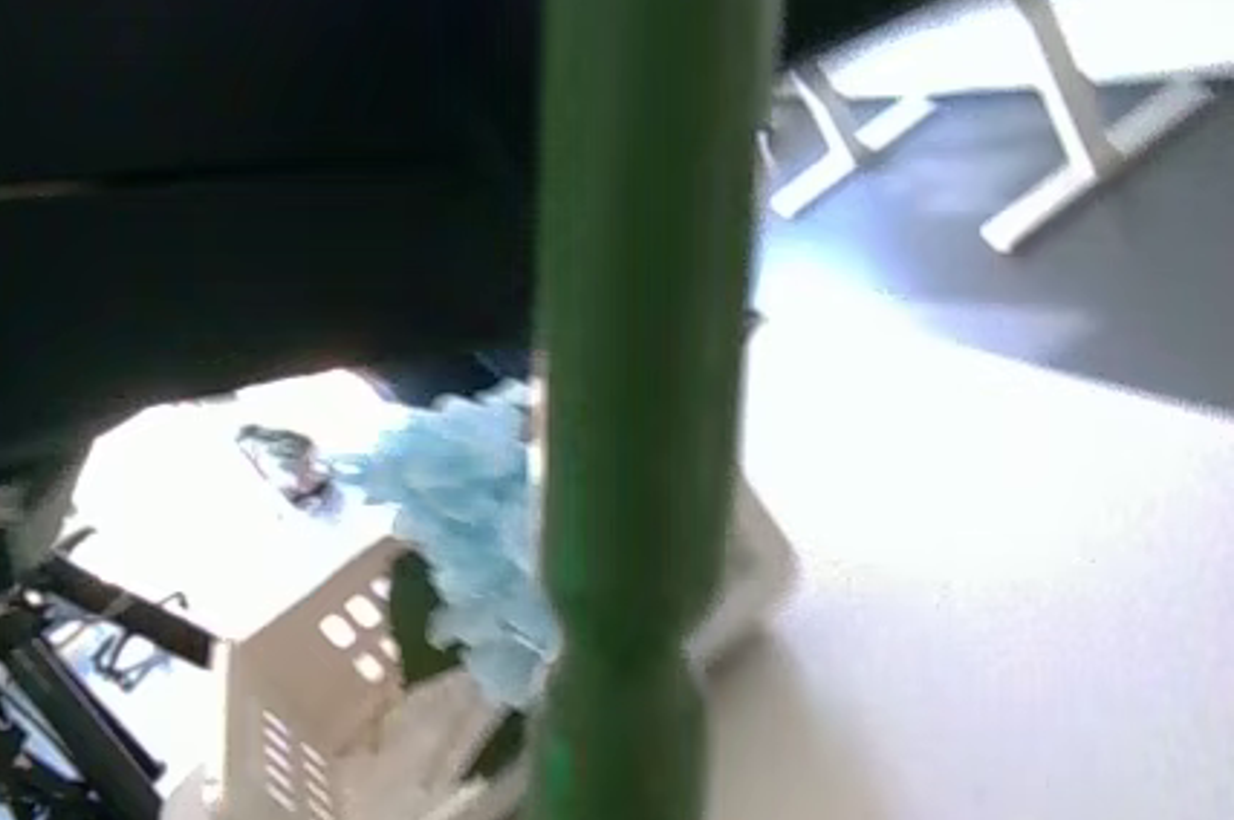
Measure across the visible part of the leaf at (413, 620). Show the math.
True span ~ 6.8 cm
Edges: (393, 569), (435, 673)
Span in the image = sqrt((435 - 393)**2 + (673 - 569)**2) = 112 px
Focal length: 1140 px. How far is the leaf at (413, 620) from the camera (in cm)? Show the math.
Depth = focal length * true span / span in the image = 1140 * 6.8 / 112 = 69.2 cm
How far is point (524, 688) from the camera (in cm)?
61.5
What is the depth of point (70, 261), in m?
0.087
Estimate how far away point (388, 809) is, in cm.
76.5
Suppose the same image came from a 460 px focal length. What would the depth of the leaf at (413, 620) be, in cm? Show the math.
Depth = focal length * true span / span in the image = 460 * 6.8 / 112 = 27.9 cm
